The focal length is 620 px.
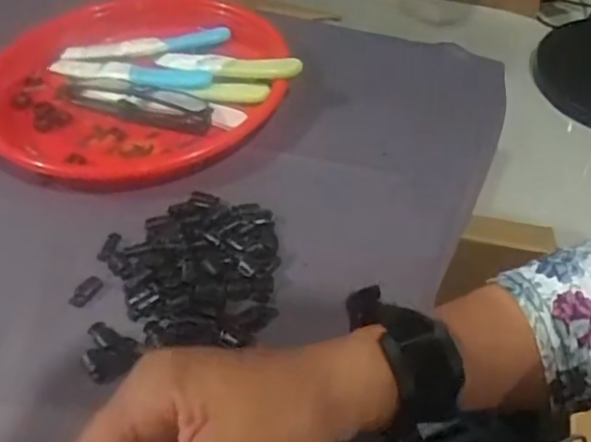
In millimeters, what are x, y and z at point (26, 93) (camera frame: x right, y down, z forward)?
(-241, -117, 592)

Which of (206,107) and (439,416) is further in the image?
(206,107)

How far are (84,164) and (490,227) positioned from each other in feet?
1.75

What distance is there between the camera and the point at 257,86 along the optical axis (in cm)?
55.5

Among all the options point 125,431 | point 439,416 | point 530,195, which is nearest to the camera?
point 125,431

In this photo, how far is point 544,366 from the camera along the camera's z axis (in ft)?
1.03

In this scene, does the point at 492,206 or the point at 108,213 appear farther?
the point at 492,206

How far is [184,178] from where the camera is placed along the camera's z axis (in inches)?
20.31

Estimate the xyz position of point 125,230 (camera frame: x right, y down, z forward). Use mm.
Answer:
(-122, 5, 477)

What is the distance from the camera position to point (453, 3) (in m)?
1.78

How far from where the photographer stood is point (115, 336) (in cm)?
41.4

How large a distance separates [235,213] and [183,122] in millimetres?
117

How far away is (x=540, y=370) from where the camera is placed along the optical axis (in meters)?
0.31

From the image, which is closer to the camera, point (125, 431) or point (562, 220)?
point (125, 431)

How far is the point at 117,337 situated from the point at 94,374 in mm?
25

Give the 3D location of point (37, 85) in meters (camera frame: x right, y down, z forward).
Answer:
(-0.241, -0.129, 0.615)

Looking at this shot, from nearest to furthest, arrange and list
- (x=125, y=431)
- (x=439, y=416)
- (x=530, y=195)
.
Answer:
(x=125, y=431)
(x=439, y=416)
(x=530, y=195)

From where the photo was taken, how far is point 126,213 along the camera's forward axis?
488mm

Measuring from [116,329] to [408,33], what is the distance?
1.44 meters

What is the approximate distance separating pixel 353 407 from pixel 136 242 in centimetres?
24.3

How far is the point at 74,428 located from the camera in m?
0.38

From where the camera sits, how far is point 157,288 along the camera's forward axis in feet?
1.42

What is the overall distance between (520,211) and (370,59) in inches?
37.76
